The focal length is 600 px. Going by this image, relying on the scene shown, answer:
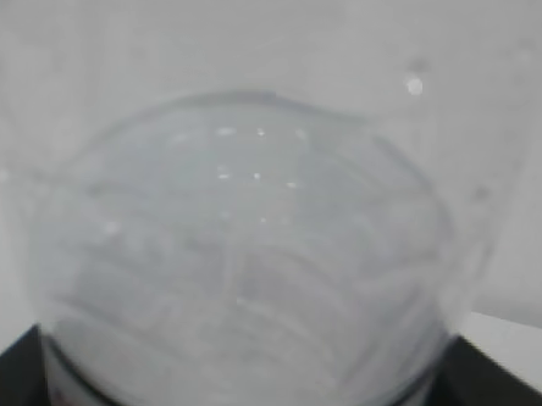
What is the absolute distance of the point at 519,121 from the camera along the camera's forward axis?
12.27 inches

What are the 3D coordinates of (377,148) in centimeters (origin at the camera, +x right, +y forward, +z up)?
(5.9, 33.3, 3.0)

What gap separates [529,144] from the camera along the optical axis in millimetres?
316

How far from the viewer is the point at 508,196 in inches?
13.04

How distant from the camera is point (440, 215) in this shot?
33.9 cm

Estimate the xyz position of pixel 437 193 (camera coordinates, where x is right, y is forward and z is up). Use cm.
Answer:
(9.2, 33.7, 0.6)

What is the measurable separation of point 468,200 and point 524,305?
7.6 cm

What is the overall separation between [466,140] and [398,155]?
0.117ft

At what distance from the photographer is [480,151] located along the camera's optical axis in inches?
12.77

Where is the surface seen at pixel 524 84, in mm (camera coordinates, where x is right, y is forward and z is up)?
(125, 303, 59)

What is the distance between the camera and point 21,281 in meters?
0.321

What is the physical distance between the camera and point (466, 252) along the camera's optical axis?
0.347 metres

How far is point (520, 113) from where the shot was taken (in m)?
0.310

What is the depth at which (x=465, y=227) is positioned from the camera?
0.342 m
